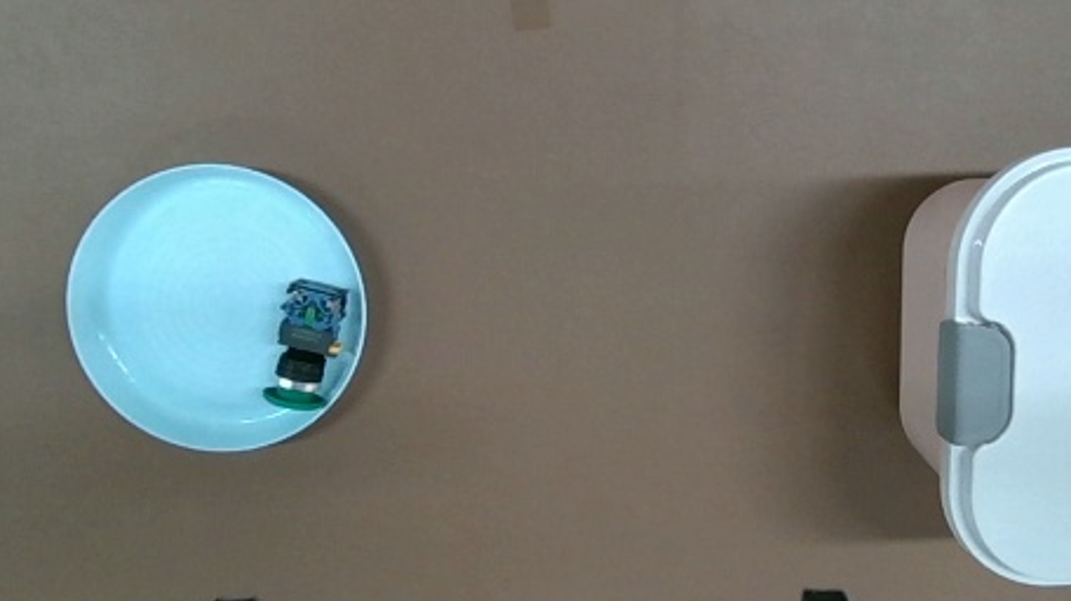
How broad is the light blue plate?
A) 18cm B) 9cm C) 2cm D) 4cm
A) 18cm

